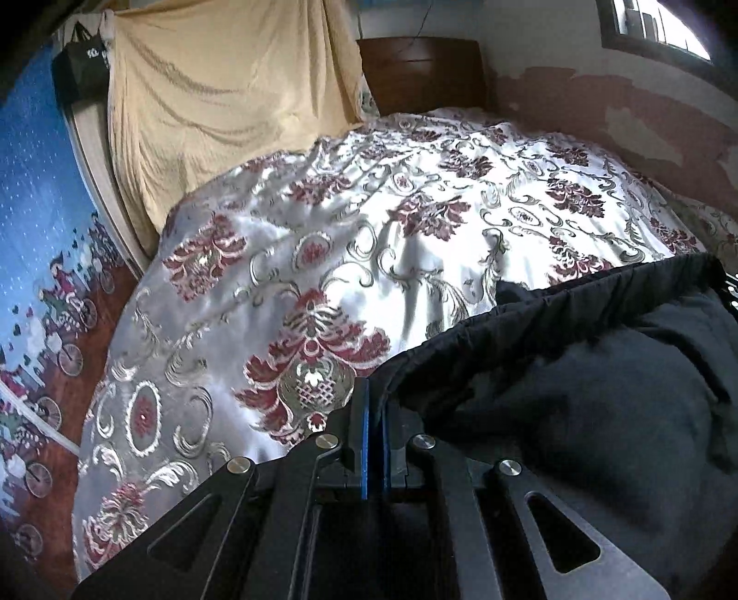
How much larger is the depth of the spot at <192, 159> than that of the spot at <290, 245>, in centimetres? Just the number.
38.0
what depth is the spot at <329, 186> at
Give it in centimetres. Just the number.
55.5
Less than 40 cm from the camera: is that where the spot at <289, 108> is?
no
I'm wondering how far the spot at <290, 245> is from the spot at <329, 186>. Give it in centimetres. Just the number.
23.2
